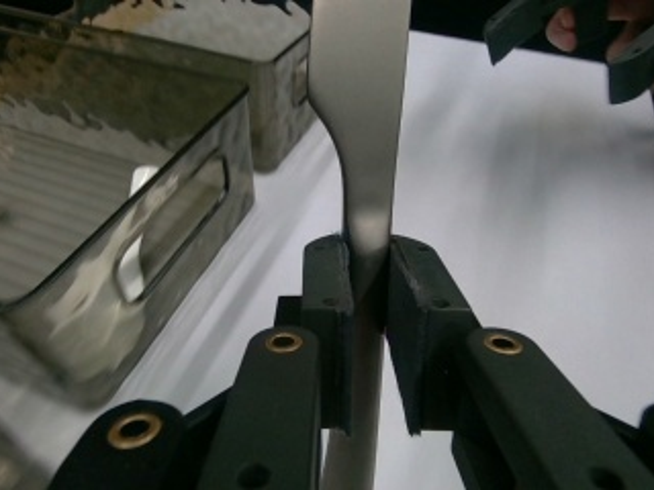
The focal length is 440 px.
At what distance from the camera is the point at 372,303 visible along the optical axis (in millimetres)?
99

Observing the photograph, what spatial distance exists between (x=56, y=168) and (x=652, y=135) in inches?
17.91

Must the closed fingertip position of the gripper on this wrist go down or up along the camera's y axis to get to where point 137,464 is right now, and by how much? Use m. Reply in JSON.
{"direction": "down", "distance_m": 0.018}

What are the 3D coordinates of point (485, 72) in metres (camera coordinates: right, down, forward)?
(0.154, -0.168, 0.429)

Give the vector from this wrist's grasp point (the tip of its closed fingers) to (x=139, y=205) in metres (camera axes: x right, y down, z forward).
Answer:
(-0.081, -0.022, 0.054)

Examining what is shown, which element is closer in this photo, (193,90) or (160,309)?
(160,309)

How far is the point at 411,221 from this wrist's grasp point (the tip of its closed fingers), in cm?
16.8

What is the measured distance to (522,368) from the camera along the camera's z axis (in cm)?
6.3

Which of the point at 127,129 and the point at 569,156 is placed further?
the point at 569,156

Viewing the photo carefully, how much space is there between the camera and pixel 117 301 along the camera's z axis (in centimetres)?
17.0

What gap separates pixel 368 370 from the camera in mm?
99

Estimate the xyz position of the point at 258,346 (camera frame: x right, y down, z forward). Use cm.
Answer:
(-1.0, 1.5, 6.8)

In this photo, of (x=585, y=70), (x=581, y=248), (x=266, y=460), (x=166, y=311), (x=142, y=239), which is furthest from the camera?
(x=585, y=70)

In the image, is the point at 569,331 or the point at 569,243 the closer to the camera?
the point at 569,331

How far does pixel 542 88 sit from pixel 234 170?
322 mm

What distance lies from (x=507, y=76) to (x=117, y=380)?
0.416m

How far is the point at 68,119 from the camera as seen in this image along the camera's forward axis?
11.60 inches

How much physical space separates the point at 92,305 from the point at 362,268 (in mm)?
110

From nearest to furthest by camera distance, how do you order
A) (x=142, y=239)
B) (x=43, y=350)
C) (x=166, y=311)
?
1. (x=43, y=350)
2. (x=142, y=239)
3. (x=166, y=311)

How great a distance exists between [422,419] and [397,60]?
0.068m

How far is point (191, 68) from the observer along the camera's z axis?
255 millimetres

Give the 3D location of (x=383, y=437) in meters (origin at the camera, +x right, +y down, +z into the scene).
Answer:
(0.023, 0.080, 0.183)

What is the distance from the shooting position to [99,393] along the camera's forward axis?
7.01 inches

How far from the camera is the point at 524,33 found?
0.260 meters

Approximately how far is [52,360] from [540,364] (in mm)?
155

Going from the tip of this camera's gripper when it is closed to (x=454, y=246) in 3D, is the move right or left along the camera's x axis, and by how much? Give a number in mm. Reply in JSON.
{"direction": "right", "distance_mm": 65}

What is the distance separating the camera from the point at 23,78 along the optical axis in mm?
283
